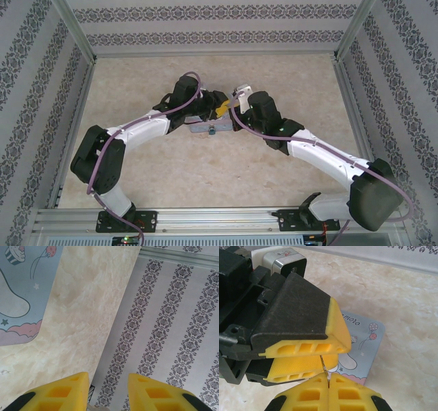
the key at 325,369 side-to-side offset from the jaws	0.003 m to the left
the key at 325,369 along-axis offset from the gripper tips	0.020 m
